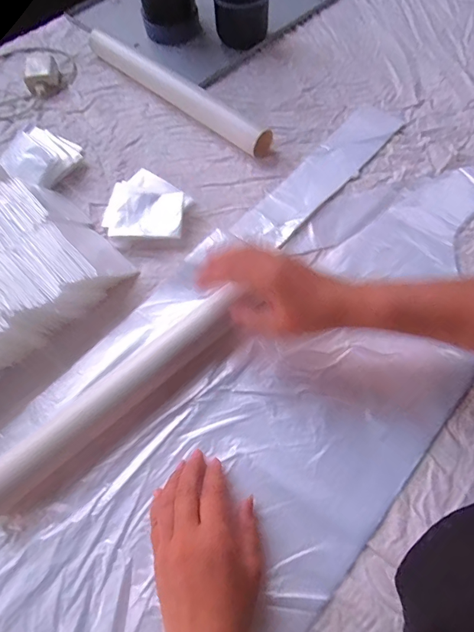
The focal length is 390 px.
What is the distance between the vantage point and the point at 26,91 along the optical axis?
1.979 feet

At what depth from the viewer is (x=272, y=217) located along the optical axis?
478 millimetres

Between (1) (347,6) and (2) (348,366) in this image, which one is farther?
(1) (347,6)

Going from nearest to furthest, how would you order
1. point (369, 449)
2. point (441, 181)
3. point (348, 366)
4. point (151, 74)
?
point (369, 449)
point (348, 366)
point (441, 181)
point (151, 74)

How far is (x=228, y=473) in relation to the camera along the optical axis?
0.350 metres

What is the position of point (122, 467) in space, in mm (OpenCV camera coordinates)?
(-103, 137, 352)

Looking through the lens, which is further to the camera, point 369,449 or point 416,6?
point 416,6

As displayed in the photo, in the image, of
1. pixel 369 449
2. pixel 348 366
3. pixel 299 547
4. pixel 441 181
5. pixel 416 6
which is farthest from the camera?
pixel 416 6

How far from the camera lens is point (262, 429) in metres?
0.368

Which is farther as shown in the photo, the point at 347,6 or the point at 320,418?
the point at 347,6

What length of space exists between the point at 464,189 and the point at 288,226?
0.228 metres

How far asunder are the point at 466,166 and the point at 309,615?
0.526 m

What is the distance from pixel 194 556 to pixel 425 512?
197mm

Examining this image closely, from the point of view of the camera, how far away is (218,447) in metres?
0.361

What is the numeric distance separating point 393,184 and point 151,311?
1.115 ft

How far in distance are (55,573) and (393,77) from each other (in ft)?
2.424

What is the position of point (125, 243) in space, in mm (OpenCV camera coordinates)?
(-133, -86, 465)

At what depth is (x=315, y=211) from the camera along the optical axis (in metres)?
0.482

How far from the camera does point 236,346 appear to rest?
0.399 metres

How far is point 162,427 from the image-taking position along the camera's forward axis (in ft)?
1.213

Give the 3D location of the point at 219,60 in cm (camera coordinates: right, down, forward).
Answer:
(-2.9, -42.0, 64.1)

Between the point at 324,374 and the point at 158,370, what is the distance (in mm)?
166

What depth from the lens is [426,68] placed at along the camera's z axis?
594 mm
